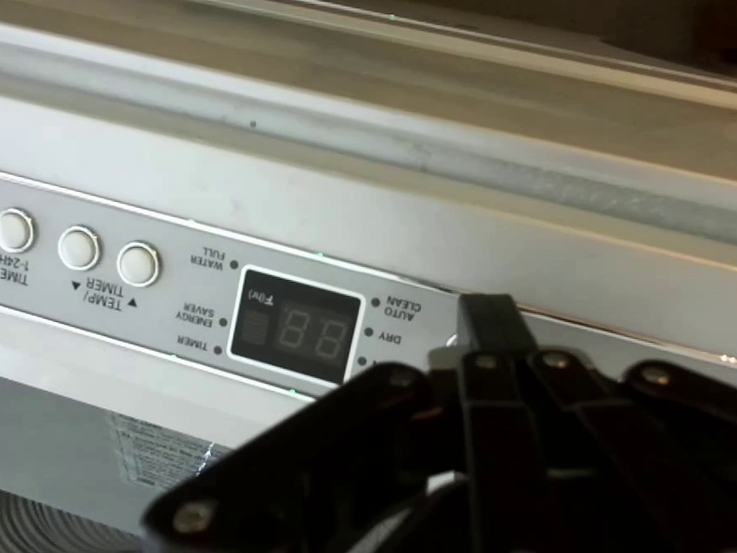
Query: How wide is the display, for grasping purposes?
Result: about 4.1 cm
